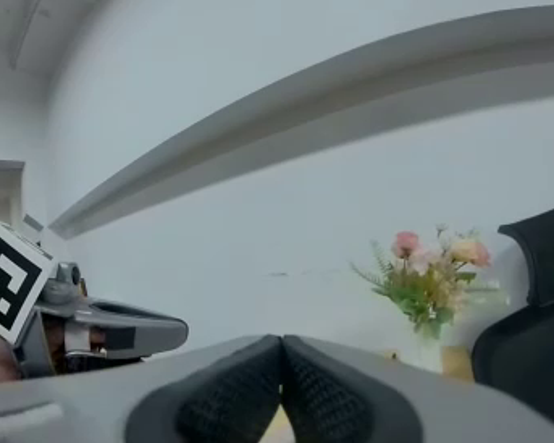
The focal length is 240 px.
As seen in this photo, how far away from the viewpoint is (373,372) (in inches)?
2.86

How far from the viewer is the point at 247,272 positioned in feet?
2.821

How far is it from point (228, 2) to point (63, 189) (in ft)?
5.903

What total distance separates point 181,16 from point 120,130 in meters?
0.570

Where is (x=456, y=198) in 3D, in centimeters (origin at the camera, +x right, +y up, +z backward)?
(44.7, 5.6, -52.5)

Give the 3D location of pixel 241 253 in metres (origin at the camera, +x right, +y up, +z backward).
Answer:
(-0.128, -0.114, -0.869)

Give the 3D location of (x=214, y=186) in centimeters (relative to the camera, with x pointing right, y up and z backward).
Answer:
(-24.4, 13.4, -92.1)

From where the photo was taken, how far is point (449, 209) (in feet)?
1.754

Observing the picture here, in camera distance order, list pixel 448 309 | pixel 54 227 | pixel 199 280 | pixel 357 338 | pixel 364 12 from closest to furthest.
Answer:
1. pixel 448 309
2. pixel 364 12
3. pixel 357 338
4. pixel 199 280
5. pixel 54 227

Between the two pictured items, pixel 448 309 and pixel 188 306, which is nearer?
pixel 448 309

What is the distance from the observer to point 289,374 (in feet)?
0.321

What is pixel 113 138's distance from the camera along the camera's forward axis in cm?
102.7

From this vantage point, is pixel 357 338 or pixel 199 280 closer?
pixel 357 338

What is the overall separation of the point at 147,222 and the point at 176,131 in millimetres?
616

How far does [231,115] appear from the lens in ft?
2.345

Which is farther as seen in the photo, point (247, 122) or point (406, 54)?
point (247, 122)

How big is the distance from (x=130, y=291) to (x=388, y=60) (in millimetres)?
1669

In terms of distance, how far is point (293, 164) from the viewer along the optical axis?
74.4cm

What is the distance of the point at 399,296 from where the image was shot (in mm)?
348

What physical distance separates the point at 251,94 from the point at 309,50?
19.1 centimetres

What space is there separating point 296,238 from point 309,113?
38.8 centimetres

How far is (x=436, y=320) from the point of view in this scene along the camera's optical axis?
11.81 inches

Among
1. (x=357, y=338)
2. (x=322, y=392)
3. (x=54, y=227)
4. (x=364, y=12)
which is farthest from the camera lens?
(x=54, y=227)
